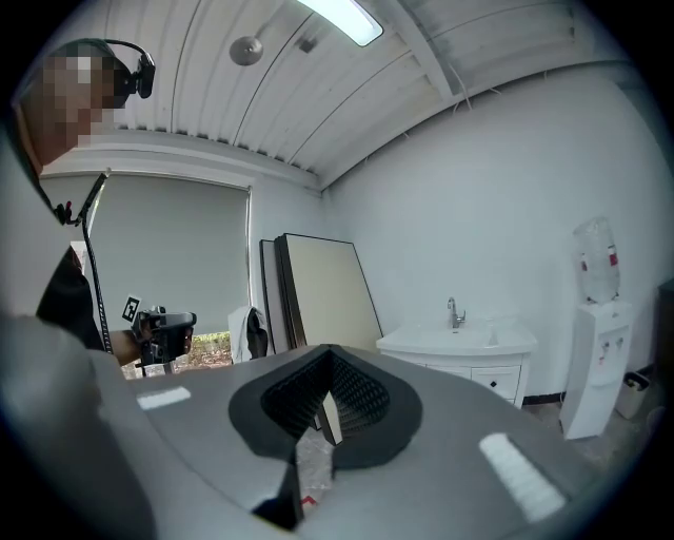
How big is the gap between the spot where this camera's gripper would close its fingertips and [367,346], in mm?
1576

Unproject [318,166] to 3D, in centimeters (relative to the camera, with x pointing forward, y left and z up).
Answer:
(207.7, 23.4, 146.1)

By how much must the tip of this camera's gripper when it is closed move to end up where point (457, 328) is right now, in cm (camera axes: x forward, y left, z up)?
(95.3, -101.1, -45.3)

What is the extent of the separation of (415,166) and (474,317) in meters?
1.559

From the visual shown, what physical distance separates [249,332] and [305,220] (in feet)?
5.023

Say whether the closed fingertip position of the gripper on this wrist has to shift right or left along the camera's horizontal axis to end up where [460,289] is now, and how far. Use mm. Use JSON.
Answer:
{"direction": "right", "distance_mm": 1077}

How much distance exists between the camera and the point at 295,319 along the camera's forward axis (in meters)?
1.236

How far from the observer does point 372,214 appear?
1.810 m

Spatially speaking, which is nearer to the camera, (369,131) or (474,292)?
(474,292)

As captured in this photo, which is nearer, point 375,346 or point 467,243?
point 467,243

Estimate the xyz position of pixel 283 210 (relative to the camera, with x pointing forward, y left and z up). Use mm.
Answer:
(1890, 642, 709)

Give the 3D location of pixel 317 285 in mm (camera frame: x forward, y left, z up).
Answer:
(1397, 153, -166)

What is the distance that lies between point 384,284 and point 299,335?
3.366 feet

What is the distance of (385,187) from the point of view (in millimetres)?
1664

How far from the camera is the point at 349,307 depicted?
5.000 feet

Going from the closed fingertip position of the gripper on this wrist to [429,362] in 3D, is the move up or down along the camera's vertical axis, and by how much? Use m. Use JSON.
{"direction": "down", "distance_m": 0.575}

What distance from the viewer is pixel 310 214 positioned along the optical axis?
2145 millimetres

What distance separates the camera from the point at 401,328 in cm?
138.7

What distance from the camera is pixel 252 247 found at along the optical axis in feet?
5.105

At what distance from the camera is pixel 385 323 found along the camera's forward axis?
164.8 centimetres

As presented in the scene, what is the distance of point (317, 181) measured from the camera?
2.273 meters

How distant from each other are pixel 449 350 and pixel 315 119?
232.4 cm

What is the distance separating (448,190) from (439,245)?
0.521 meters

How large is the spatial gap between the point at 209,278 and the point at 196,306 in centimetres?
31.4

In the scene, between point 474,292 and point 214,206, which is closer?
point 474,292
